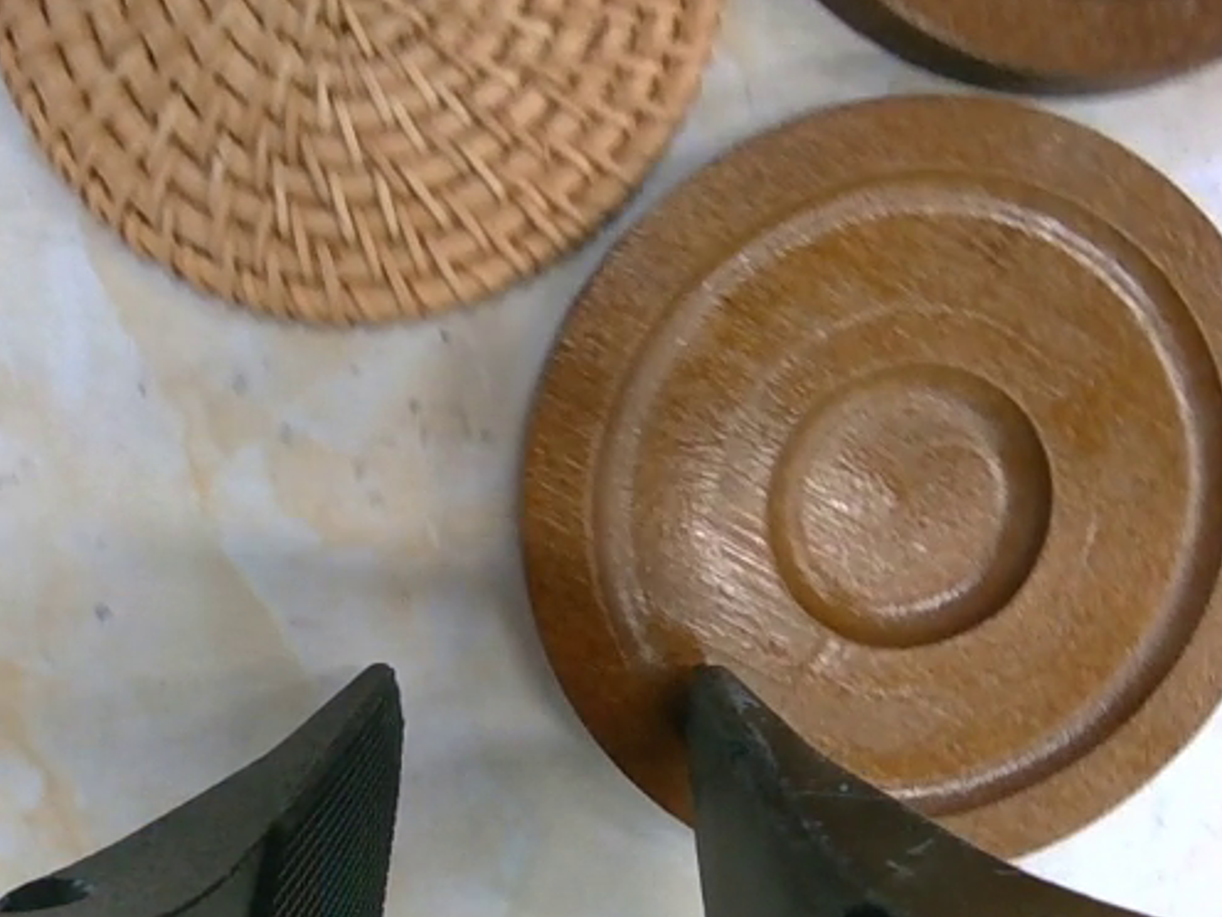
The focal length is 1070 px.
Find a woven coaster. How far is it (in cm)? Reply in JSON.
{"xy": [353, 136], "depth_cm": 14.1}
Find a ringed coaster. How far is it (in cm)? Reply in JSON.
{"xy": [912, 440], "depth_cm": 15.3}
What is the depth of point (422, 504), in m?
0.155
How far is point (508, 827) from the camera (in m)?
0.163
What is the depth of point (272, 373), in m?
0.151
